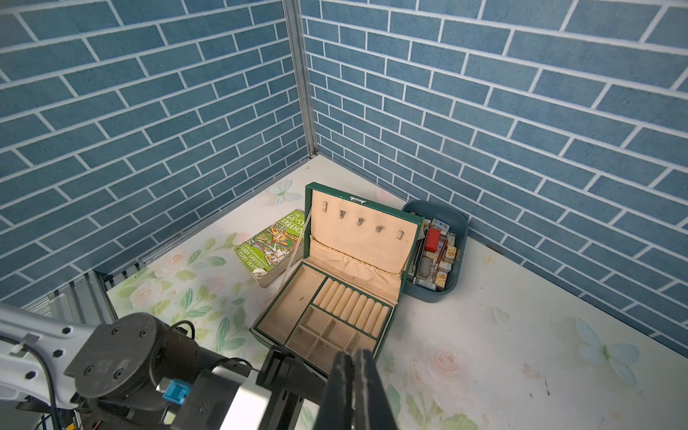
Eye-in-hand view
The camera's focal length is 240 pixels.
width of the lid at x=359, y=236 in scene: 23.2 centimeters.
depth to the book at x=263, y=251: 59.9 centimeters.
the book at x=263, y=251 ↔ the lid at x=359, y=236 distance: 25.7 centimeters.
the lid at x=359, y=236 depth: 49.7 centimeters.
